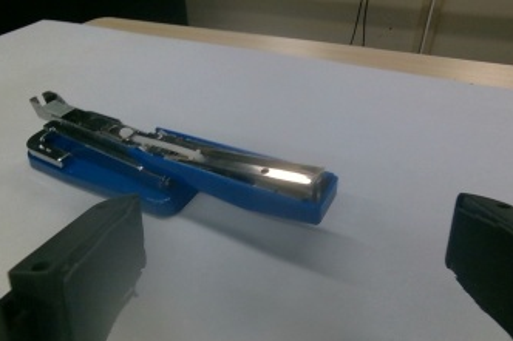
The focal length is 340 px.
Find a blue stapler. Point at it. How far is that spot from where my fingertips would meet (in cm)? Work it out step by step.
Where the fingertips would meet: pixel (290, 204), depth ≈ 11.2 cm
Blue stapler: pixel (164, 165), depth ≈ 17.7 cm
Ahead = object depth - fingertip depth = 17.7 - 11.2 = 6.5 cm
Right of the fingertips ≈ -6.1 cm
Down from the fingertips ≈ -1.6 cm
Distance = sqrt(ahead^2 + right^2 + down^2) = sqrt(6.5^2 + (-6.1)^2 + (-1.6)^2) = 9.1 cm
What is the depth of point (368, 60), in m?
0.37
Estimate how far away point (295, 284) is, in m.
0.15
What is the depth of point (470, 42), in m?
1.20
